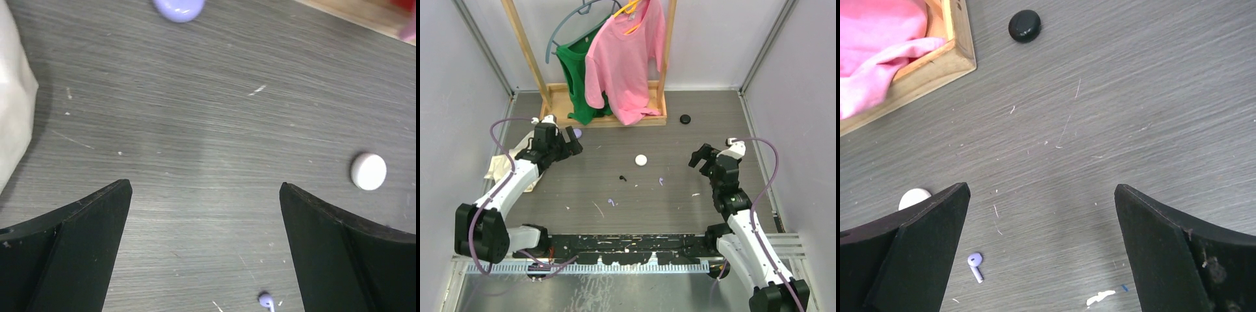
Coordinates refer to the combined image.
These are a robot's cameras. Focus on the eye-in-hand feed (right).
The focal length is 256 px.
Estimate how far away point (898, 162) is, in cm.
39.3
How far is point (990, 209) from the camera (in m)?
0.32
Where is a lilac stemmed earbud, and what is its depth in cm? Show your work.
Pixel: (975, 265)
Edge pixels: (975, 253), (975, 277)
Size in the image = 277 - 253 = 24 px
Physical size ≈ 2.8 cm
Distance = focal length × physical size / size in the image = 256 × 2.8 / 24 = 29.9 cm
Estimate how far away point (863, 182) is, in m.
0.41
